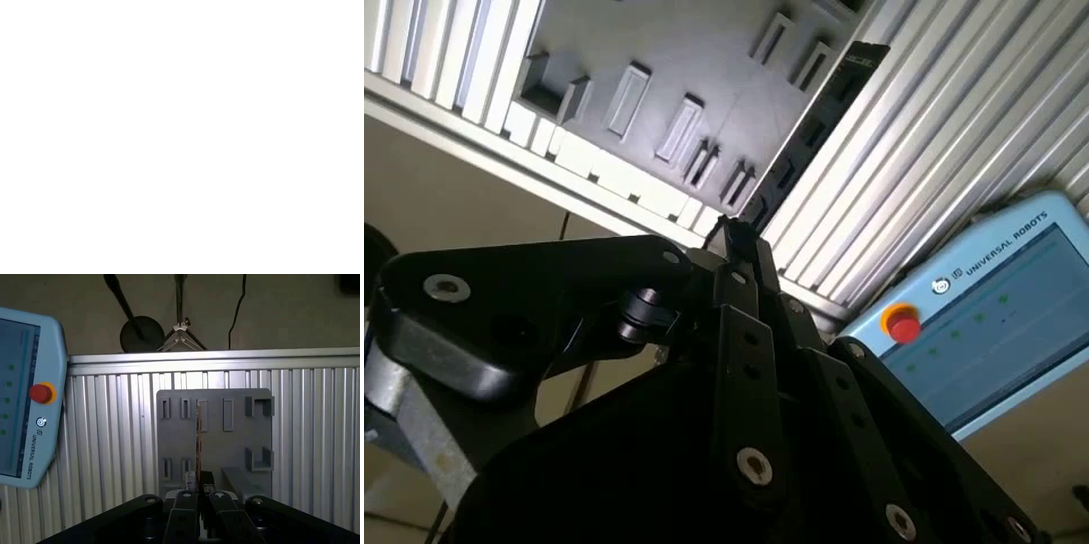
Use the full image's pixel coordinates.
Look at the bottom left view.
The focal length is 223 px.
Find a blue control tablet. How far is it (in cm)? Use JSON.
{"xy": [22, 386], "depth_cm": 36.5}
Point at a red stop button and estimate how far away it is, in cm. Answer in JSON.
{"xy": [41, 393], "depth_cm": 34.4}
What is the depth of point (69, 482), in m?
0.416
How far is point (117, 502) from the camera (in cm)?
41.5
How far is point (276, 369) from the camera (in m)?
0.406
